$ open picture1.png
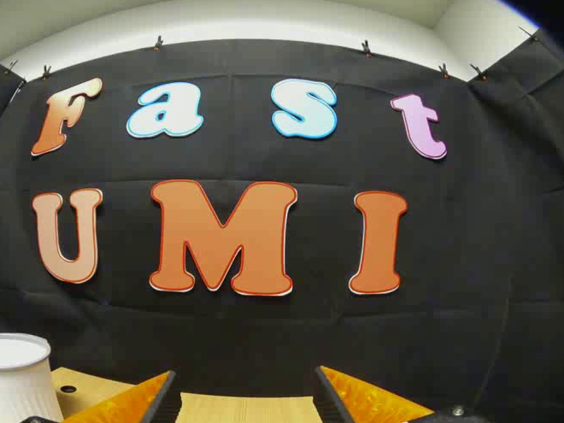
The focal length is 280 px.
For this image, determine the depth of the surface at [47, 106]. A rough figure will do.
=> About 646 mm from the camera.
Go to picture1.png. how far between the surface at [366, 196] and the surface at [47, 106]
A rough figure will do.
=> I get 1103 mm.
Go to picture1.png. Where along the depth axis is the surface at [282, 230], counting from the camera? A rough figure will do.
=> Depth: 630 mm.
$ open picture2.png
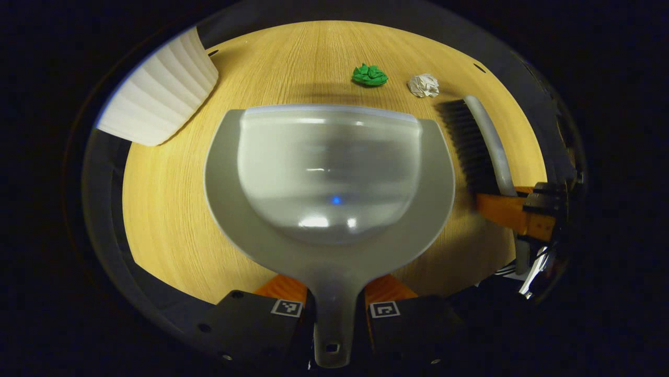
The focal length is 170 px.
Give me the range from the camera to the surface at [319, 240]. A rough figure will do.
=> 138 mm from the camera.
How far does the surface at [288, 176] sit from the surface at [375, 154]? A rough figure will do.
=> I'd say 83 mm.
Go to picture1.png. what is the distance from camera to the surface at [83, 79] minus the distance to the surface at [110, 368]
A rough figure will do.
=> That's about 172 mm.
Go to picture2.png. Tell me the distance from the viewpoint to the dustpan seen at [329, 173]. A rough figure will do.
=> Its depth is about 148 mm.
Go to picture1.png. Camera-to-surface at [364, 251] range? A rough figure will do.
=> 640 mm, roughly.
